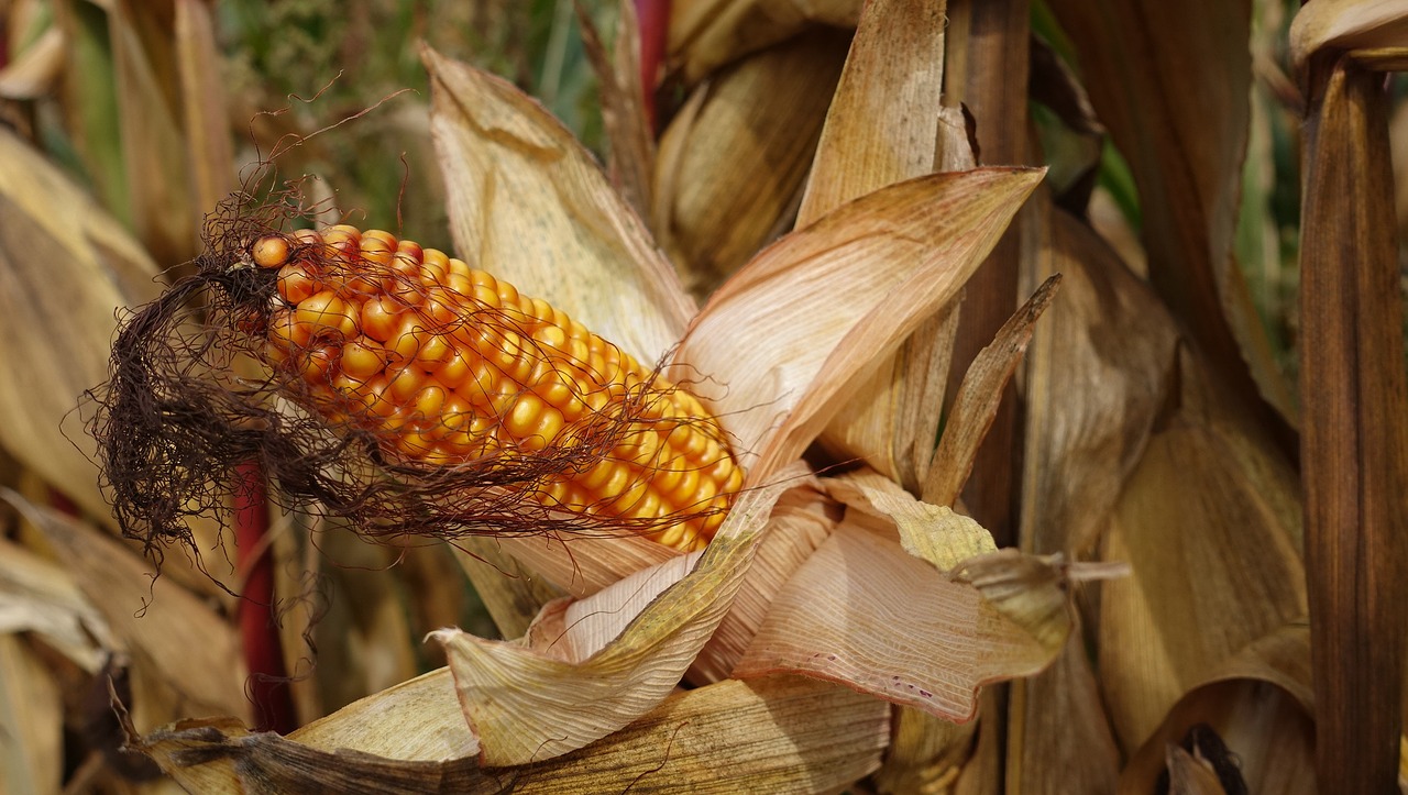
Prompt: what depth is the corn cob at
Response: 0.354 meters

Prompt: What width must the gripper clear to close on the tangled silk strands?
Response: 0.079 meters

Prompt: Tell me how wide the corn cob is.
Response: 0.049 meters

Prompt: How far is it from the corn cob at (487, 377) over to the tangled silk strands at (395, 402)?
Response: 0.025 meters

